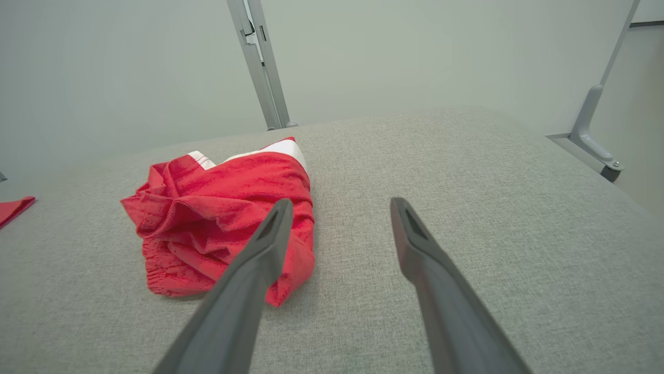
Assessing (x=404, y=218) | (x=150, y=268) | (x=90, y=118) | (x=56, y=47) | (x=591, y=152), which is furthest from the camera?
(x=591, y=152)

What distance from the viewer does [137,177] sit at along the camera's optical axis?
1.168 feet

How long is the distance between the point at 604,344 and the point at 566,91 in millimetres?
912

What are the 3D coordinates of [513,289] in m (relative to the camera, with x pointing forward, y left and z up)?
(0.180, -0.131, -0.075)

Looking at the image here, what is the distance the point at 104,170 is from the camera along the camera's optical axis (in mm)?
395

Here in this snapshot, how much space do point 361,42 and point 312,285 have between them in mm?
633

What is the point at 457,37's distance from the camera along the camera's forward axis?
0.65 meters

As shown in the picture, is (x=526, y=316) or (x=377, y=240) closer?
(x=526, y=316)

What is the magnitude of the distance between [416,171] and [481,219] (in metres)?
0.09

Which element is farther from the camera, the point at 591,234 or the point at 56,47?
the point at 56,47

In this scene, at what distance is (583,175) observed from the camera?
0.869ft

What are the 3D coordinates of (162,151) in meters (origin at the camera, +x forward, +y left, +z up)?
(0.421, 0.281, 0.056)

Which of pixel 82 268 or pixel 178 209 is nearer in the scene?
pixel 178 209

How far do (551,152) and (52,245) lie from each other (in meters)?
0.58

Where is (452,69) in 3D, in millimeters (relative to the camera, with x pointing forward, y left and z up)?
(696, -335, 318)

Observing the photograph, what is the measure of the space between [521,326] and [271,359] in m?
0.16

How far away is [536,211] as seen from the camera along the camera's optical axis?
232 mm

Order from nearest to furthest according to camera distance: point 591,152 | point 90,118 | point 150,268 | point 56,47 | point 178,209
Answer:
point 178,209 → point 150,268 → point 56,47 → point 90,118 → point 591,152

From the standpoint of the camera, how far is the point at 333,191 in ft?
0.90

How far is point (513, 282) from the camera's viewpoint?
183 mm

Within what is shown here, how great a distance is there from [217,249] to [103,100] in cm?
78.3

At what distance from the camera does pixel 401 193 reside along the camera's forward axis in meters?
0.26

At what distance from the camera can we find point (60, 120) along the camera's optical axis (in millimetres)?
682
